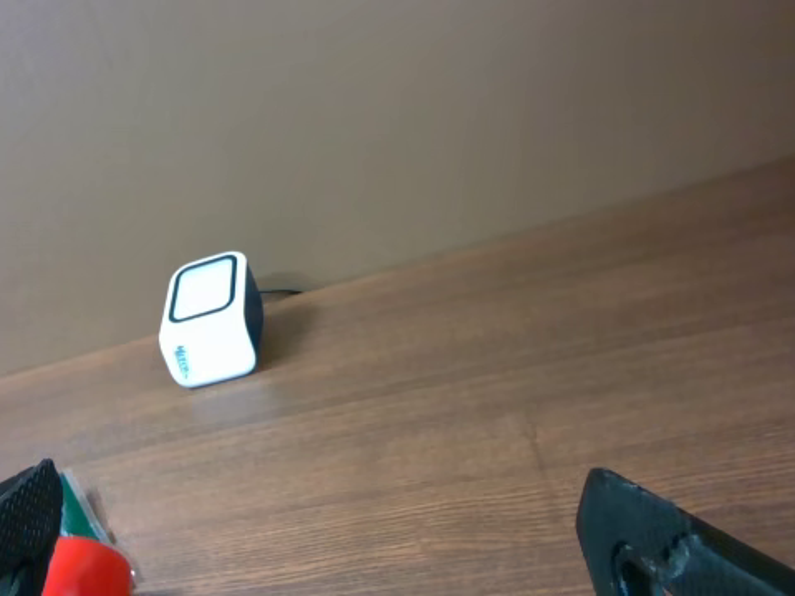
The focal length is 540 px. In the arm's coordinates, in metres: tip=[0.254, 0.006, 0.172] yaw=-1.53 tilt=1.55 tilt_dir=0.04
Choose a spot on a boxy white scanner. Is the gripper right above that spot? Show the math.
Boxy white scanner: pixel (212, 313)
Where the gripper would land: below the image
Gap right in the image ≈ -0.148 m
Gap up in the image ≈ 0.380 m
Image right, in the arm's axes = (cos(yaw), sin(yaw)) = (cos(-1.53), sin(-1.53)) = (0.041, -0.999)
Image up, in the arm's axes = (-sin(yaw), cos(yaw)) = (0.999, 0.041)
Move = gap right × image right + gap up × image up = -0.148 × (0.041, -0.999) + 0.380 × (0.999, 0.041) = (0.374, 0.163) m
Goal = tip + move = (0.254, 0.006) + (0.374, 0.163) = (0.628, 0.169) m
Distance to move = √(0.374² + 0.163²) = 0.408 m
Lined up (within 0.02 m)? 0.408 ≥ 0.02, so no
